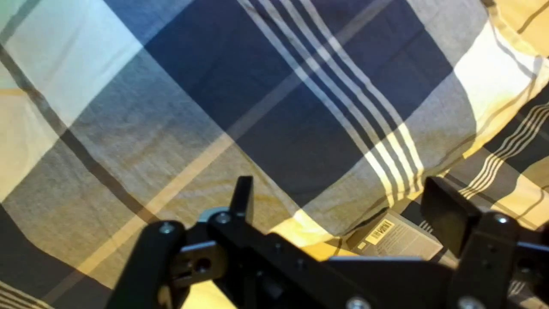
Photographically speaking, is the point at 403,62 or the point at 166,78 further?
the point at 403,62

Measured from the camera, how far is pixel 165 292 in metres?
0.083

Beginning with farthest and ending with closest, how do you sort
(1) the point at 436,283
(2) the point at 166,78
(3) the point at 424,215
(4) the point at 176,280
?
(2) the point at 166,78, (3) the point at 424,215, (4) the point at 176,280, (1) the point at 436,283

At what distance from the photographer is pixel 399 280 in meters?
0.087

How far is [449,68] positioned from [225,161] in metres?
0.183

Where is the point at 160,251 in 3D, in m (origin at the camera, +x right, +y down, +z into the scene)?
(-0.035, 0.029, 0.096)

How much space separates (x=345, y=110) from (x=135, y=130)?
13.8 centimetres

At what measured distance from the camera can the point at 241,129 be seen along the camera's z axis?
202mm

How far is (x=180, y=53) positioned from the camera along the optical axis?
0.190 metres

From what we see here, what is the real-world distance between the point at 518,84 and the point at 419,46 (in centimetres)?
11.9

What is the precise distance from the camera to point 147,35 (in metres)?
0.189

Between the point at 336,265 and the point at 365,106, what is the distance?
14.9 centimetres

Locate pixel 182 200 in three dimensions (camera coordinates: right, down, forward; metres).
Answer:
(-0.063, 0.030, 0.209)

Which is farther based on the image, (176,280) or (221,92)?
(221,92)

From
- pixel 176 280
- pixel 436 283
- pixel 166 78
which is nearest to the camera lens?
pixel 436 283

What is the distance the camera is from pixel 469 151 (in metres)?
0.313

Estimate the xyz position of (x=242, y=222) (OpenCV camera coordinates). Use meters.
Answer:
(-0.012, 0.024, 0.115)

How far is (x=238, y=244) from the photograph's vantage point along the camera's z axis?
9.6 cm

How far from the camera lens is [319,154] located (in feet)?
0.716

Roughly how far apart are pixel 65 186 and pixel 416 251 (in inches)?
24.69

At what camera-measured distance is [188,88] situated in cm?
19.2

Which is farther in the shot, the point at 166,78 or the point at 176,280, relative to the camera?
the point at 166,78

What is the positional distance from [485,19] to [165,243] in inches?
11.80
